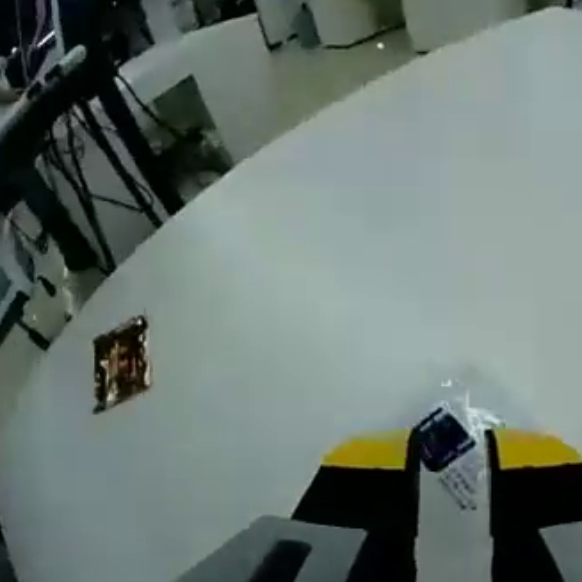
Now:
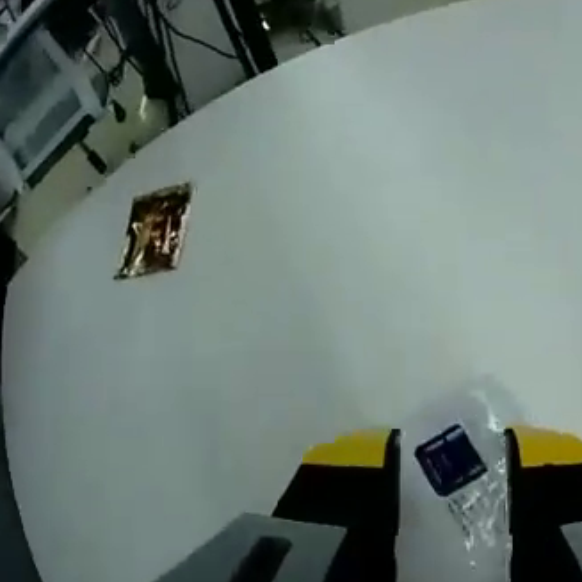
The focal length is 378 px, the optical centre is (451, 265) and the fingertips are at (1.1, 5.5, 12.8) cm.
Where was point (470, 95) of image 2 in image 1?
[366, 179]
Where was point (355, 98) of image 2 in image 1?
[270, 210]
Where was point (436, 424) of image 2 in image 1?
[423, 410]
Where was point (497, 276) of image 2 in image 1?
[440, 299]
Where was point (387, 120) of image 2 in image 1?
[303, 219]
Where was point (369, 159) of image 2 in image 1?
[298, 253]
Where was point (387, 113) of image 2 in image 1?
[301, 213]
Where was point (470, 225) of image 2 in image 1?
[403, 273]
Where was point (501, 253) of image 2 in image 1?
[436, 284]
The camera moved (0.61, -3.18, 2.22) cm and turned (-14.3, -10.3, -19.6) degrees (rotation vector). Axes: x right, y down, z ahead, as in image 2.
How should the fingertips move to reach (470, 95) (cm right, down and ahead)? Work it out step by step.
Match in image 1: (366, 179)
Lens distortion: too large to triangulate
Estimated depth ≈ 22.6 cm
Right of the camera ≈ 1.2 cm
Down from the camera ≈ -11.0 cm
From the fingertips = (right, down, depth) - fingertips = (1.2, -11.0, 22.6) - (1.1, 5.5, 12.8) = (0.1, -16.5, 9.8) cm
Would closing now pinch that exact spot? no
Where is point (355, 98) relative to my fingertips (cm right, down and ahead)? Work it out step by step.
Match in image 1: (270, 210)
Lens distortion: too large to triangulate
Estimated depth ≈ 23.0 cm
Right of the camera ≈ -6.5 cm
Down from the camera ≈ -11.2 cm
From the fingertips = (right, down, depth) - fingertips = (-6.5, -11.2, 23.0) - (1.1, 5.5, 12.8) = (-7.6, -16.7, 10.2) cm
Would closing now pinch that exact spot? no
